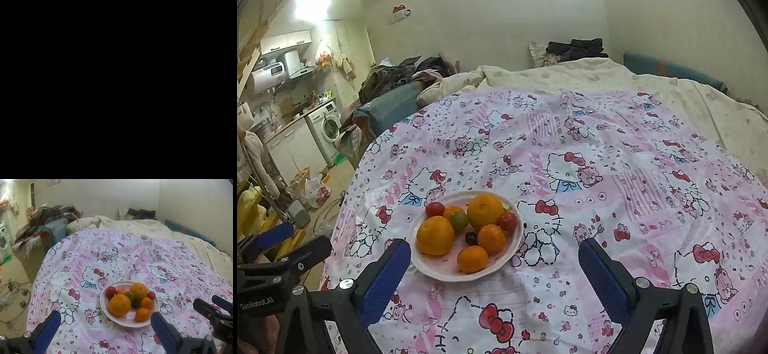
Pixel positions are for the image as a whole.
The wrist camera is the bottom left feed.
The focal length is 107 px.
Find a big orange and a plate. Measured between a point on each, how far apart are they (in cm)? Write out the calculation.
Big orange: pixel (119, 305), depth ~ 28.5 cm
Plate: pixel (139, 325), depth ~ 25.8 cm
Gap across the image ~ 7.4 cm
Depth gap = 28.5 - 25.8 = 2.7 cm
Total distance = sqrt(gap across the image**2 + depth gap**2) = sqrt(7.4**2 + 2.7**2) = 7.9 cm
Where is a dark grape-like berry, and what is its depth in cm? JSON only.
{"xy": [135, 305], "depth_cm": 32.8}
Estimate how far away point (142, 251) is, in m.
0.582
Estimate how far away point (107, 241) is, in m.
0.643
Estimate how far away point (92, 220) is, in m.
0.928
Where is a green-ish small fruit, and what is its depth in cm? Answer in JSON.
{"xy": [130, 295], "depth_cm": 32.1}
